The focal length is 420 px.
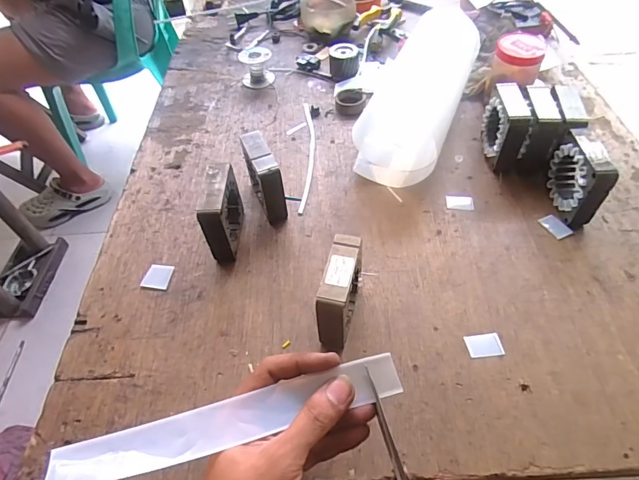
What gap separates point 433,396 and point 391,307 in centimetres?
8.7

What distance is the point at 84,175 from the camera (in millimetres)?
1328

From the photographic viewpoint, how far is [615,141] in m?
0.525

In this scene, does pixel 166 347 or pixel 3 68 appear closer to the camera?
pixel 166 347

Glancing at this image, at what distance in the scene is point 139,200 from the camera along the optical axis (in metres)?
0.504

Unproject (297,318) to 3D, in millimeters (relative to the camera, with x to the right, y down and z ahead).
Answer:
(-21, 74, 394)

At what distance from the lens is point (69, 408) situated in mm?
357

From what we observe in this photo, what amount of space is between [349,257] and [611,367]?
0.776ft

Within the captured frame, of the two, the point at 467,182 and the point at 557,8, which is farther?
the point at 557,8

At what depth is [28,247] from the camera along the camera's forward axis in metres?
1.268

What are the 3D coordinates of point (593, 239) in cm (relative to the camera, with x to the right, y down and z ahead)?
(28.4, -0.1, 43.1)

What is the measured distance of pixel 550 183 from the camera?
46.4 centimetres

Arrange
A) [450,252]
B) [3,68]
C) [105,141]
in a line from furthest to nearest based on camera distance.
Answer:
1. [105,141]
2. [3,68]
3. [450,252]

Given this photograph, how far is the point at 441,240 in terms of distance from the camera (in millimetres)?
441

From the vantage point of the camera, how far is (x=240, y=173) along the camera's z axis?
1.712 feet

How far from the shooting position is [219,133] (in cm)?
57.3

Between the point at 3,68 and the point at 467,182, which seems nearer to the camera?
the point at 467,182

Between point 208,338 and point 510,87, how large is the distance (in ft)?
1.403

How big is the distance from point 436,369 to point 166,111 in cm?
51.1

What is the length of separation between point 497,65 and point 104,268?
1.768ft

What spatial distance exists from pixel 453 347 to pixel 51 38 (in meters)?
1.262

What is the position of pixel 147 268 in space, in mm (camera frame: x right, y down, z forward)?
(-180, 30, 438)

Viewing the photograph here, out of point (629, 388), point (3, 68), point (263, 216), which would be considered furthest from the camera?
point (3, 68)
